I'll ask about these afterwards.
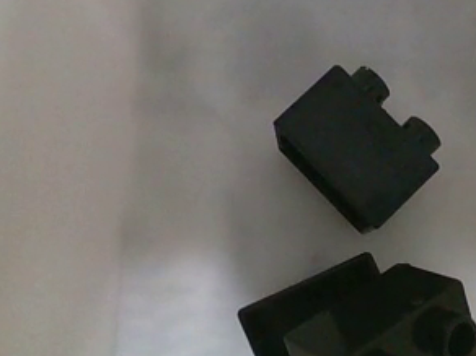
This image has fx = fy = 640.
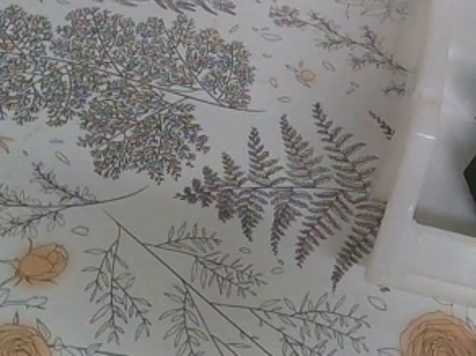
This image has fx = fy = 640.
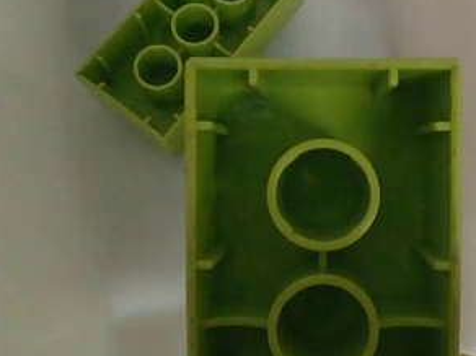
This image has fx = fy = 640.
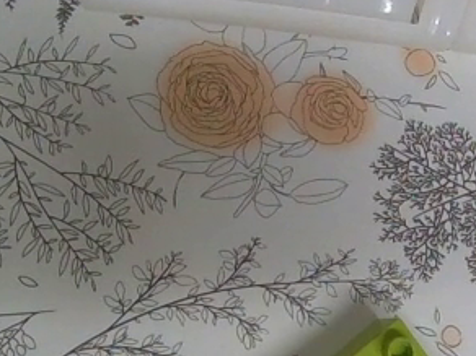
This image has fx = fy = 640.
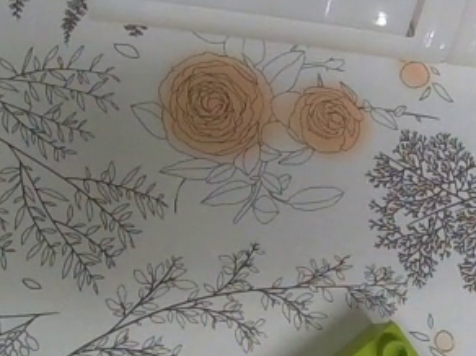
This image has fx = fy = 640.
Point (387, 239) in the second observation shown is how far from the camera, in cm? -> roughly 24.5 centimetres
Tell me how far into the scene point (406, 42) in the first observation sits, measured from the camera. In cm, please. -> roughly 16.6 centimetres
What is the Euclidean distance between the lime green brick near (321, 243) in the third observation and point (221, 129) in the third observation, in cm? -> roughly 1.9 centimetres
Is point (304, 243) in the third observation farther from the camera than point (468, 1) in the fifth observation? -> no
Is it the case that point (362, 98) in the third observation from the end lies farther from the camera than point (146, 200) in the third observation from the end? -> no
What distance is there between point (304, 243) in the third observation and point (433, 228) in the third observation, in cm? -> roughly 1.6 centimetres
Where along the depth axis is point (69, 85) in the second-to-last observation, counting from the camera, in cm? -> roughly 21.6 centimetres
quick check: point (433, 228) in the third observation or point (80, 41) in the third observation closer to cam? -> point (433, 228) in the third observation
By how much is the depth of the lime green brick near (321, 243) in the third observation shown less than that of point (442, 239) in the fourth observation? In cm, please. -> 15.1 centimetres
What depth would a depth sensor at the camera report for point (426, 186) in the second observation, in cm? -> roughly 30.8 centimetres
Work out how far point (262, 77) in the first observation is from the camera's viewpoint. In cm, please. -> roughly 16.9 centimetres
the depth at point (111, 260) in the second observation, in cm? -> roughly 28.1 centimetres
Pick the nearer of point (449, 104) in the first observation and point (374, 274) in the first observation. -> point (374, 274) in the first observation
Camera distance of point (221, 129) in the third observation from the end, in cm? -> roughly 7.7 centimetres
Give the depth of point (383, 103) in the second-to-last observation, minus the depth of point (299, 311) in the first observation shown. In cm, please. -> 9.7 centimetres
